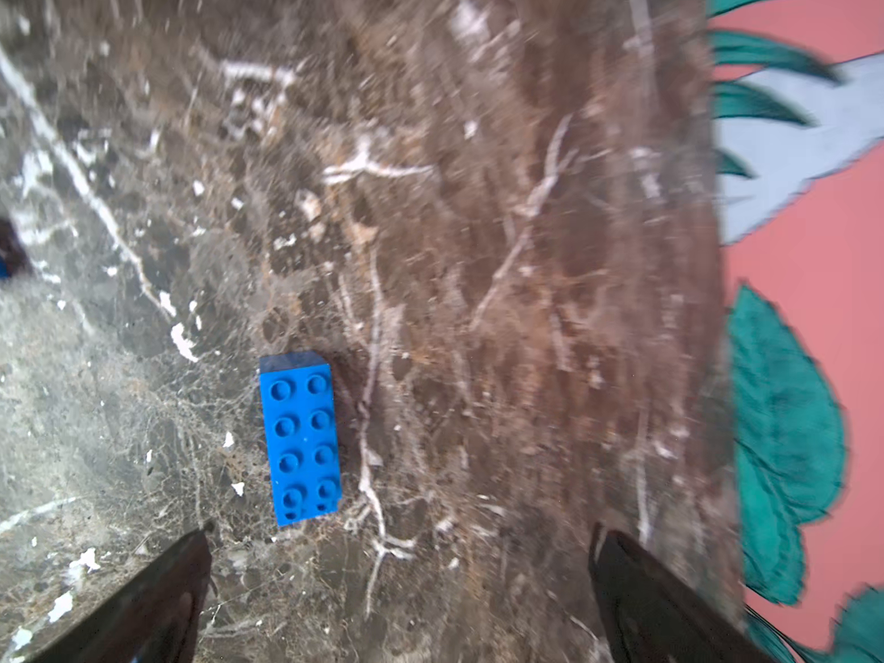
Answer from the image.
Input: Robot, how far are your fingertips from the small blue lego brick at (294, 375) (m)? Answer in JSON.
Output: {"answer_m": 0.101}
